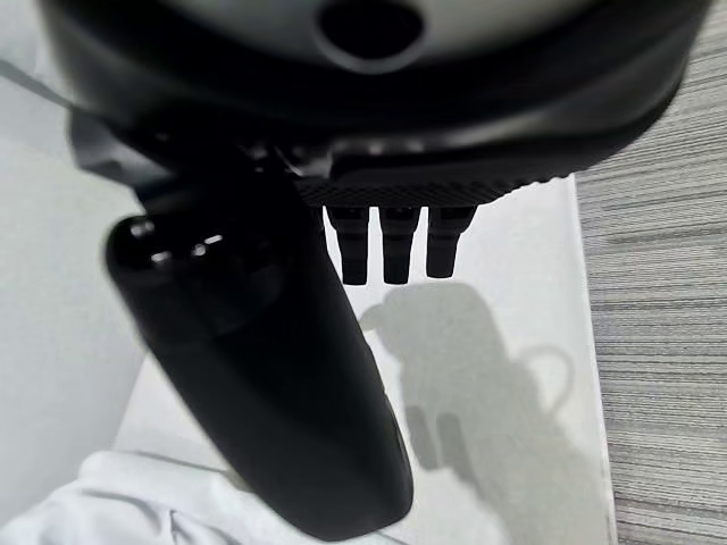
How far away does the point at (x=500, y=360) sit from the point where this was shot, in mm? 247mm
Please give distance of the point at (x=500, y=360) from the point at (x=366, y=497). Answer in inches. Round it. 8in
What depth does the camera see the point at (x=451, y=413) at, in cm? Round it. 24cm
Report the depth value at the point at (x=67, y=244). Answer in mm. 441mm
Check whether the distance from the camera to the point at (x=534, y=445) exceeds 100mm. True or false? true
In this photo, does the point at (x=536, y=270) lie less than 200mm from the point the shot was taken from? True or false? false
